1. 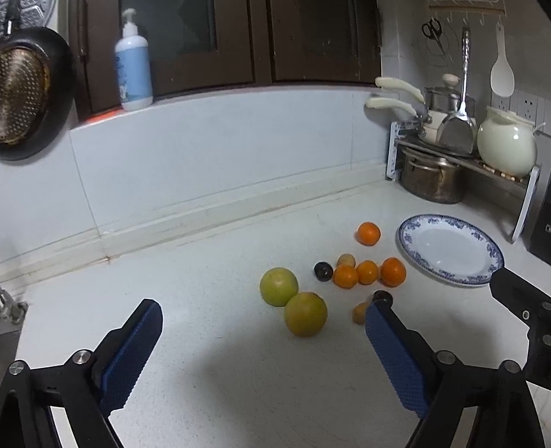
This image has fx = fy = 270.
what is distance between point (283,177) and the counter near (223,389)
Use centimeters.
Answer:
approximately 42.5 cm
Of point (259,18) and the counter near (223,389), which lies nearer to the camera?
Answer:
the counter near (223,389)
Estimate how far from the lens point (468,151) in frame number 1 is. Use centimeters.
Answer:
approximately 47.0 cm
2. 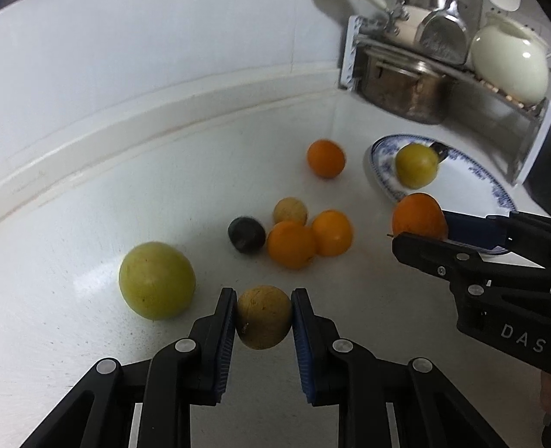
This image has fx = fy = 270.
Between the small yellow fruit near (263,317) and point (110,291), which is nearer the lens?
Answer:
the small yellow fruit near (263,317)
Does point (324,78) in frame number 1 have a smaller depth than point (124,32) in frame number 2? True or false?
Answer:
false
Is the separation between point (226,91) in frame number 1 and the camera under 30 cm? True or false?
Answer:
false
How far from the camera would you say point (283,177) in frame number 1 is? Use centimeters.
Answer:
approximately 55.2 cm
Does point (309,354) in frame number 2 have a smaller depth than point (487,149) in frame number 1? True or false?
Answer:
true
